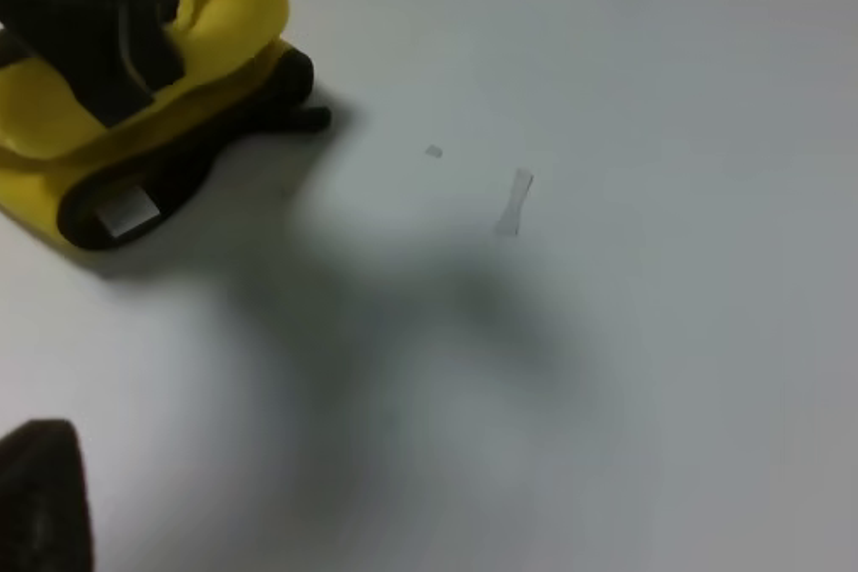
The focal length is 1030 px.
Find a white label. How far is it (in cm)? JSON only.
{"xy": [129, 211], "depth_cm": 45.9}
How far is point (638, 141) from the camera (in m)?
0.496
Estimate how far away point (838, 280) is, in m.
0.439
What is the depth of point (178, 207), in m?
0.478
